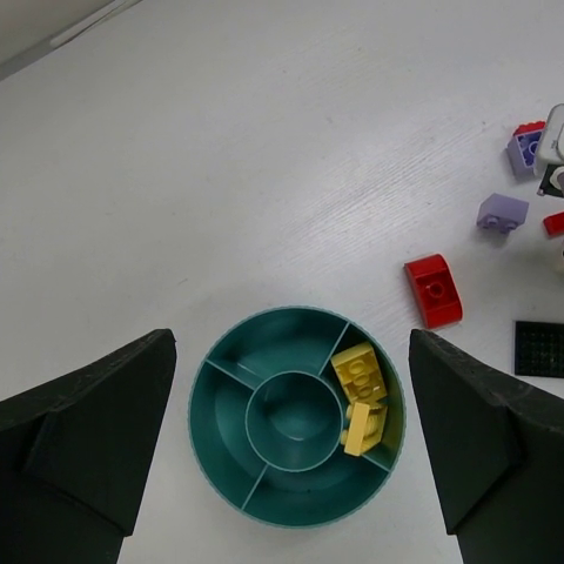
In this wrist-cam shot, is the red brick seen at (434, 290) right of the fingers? yes
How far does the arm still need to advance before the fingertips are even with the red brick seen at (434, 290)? 16.6 cm
